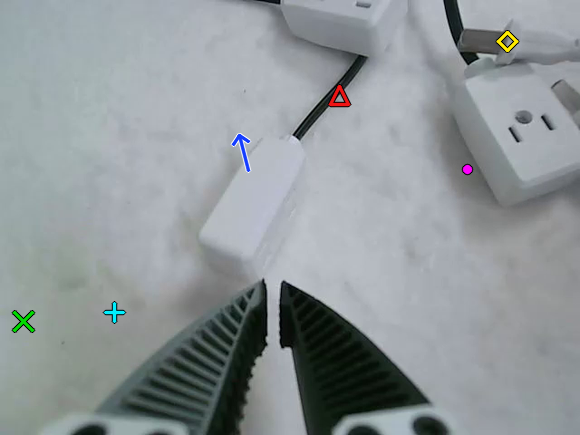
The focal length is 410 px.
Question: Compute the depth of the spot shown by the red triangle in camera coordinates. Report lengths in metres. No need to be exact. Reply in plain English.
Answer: The depth is 0.18 meters.

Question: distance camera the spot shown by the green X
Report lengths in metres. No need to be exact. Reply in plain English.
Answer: 0.17 meters from the camera.

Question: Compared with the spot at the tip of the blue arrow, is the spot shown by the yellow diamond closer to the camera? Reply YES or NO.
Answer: YES

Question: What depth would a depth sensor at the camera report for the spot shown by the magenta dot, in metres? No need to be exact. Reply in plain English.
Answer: It's roughly 0.16 meters from the lens.

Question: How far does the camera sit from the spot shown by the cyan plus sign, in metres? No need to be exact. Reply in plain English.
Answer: Approximately 0.16 meters.

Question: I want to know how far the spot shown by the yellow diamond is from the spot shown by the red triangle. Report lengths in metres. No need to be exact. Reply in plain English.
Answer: I'd say 0.07 meters.

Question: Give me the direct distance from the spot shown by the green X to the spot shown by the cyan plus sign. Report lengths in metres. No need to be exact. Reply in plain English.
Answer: I get 0.04 meters.

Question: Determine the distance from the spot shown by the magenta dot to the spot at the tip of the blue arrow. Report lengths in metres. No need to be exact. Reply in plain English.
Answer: 0.09 meters

